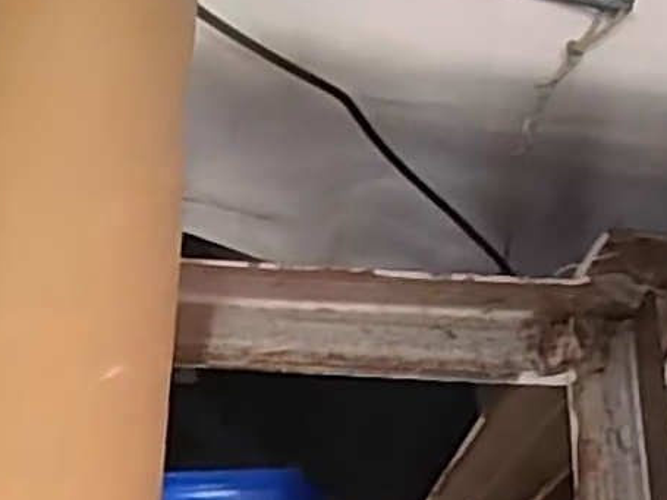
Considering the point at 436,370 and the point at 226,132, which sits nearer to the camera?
the point at 436,370

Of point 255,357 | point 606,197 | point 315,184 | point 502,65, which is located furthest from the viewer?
point 315,184

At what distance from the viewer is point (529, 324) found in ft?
1.036

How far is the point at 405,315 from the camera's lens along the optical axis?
1.036 feet

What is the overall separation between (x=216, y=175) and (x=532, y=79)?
253 mm

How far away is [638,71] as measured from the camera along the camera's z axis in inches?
22.53

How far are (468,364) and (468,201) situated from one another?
0.395m

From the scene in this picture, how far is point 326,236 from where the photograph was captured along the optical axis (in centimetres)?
75.8

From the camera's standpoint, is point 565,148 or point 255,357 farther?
point 565,148

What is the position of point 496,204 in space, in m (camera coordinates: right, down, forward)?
(0.110, -0.031, 0.693)

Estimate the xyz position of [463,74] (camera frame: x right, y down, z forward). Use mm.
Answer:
(75, -101, 584)

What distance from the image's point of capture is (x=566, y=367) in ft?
1.012

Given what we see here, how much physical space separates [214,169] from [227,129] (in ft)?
0.242

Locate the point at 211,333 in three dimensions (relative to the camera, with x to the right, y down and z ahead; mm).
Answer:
(-36, 25, 313)

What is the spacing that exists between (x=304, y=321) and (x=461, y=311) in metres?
0.048

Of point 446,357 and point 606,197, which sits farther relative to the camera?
point 606,197

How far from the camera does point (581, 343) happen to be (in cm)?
31.1

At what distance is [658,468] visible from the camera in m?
0.291

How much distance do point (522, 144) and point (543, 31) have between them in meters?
0.066

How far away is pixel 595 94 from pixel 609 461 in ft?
1.048

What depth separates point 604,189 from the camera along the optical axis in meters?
0.647

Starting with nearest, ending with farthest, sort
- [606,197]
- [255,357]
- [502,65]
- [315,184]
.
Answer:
[255,357]
[502,65]
[606,197]
[315,184]

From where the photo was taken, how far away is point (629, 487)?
292 millimetres
